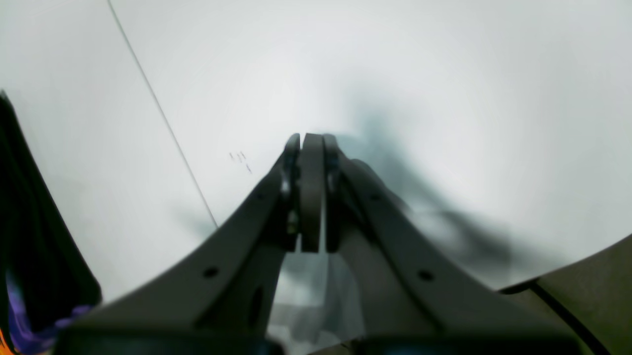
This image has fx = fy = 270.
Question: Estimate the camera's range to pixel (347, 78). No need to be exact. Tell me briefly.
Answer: About 14 centimetres.

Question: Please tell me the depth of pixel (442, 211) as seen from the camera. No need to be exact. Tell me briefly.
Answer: Close to 14 centimetres.

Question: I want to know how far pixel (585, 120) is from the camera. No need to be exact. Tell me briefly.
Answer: 12 centimetres.

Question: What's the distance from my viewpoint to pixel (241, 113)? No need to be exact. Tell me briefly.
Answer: 16 centimetres or so.

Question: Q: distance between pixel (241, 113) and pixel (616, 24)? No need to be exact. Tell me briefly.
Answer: I get 18 centimetres.

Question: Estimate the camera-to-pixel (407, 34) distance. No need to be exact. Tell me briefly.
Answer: 13 centimetres, roughly.

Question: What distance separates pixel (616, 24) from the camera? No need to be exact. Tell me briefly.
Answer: Around 12 centimetres.

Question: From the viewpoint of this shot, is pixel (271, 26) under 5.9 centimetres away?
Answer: No

